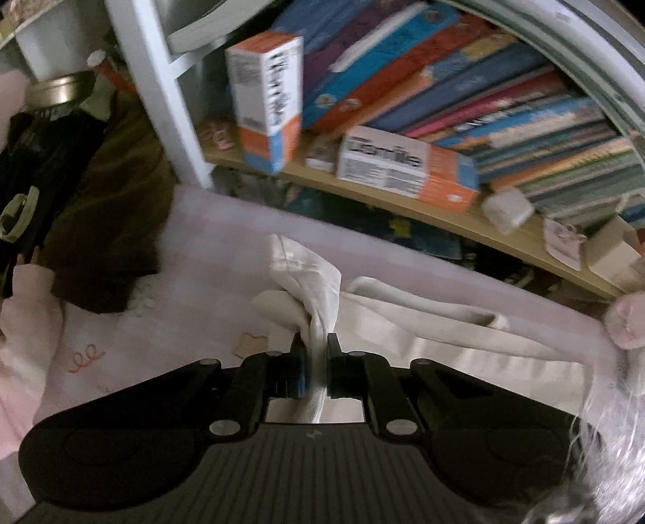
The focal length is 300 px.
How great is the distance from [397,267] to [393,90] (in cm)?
17.4

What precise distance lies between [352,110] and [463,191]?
0.137 meters

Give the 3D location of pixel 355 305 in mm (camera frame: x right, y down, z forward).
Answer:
(41, 34, 273)

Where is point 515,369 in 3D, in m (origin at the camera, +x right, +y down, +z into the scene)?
(0.210, 0.104, 0.243)

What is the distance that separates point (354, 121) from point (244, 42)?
13.5 centimetres

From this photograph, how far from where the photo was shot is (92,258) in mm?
241

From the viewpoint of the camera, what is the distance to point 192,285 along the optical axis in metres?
0.285

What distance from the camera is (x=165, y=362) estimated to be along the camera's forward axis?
25.0 cm

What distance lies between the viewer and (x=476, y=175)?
255 millimetres

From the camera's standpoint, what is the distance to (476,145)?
25.8cm

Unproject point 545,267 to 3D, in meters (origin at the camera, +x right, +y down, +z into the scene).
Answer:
(0.265, -0.001, 0.265)

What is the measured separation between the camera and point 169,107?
247 mm

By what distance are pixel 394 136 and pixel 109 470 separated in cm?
31.2

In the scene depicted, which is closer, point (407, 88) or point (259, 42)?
point (259, 42)

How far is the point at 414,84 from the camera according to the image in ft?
0.725

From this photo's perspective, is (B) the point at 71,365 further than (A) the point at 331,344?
Yes

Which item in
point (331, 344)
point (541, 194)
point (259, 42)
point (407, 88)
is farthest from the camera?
point (541, 194)

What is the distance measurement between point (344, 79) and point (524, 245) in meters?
0.254

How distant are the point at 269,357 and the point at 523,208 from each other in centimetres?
29.9

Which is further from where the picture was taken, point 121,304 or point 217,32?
point 121,304

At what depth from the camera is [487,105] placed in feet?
0.693

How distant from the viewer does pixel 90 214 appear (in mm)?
239

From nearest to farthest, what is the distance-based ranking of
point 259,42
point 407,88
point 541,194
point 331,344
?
point 331,344
point 259,42
point 407,88
point 541,194
